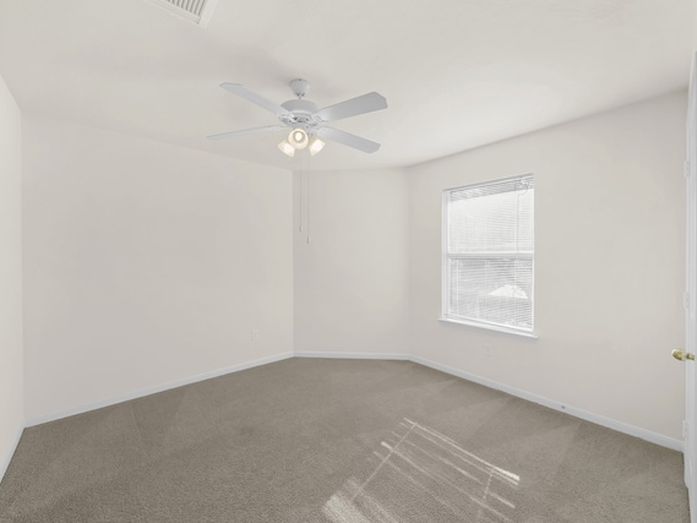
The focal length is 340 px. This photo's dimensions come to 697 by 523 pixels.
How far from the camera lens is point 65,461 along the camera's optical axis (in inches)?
84.8

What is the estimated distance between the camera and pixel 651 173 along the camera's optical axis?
2483 mm

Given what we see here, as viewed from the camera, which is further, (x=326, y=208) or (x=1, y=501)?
(x=326, y=208)

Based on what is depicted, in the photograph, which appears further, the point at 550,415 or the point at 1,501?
the point at 550,415

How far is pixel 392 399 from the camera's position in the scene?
3181 millimetres

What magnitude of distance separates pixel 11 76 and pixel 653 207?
436 cm

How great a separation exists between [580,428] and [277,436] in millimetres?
2332

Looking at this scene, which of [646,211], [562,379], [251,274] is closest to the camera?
[646,211]

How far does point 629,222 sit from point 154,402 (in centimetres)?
423

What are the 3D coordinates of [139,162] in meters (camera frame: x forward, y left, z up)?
(3.13, 2.00, 0.95)

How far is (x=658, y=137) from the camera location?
2.46 meters

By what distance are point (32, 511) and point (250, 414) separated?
4.60 feet

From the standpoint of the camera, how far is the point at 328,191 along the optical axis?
4419mm

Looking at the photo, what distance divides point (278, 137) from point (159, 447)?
2.71m

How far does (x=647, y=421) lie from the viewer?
2.52 m

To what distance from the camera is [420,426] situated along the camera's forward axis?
8.83ft

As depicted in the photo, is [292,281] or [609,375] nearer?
[609,375]

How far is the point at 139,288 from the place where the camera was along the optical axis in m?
3.18

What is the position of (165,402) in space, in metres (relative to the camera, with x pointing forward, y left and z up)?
(3.06, 1.70, -1.31)

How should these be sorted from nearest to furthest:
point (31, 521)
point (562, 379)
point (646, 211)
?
point (31, 521) < point (646, 211) < point (562, 379)

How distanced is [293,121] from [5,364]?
2453mm

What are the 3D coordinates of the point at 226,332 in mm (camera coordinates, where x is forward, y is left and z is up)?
(3833, 1422, -821)

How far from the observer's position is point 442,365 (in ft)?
13.1
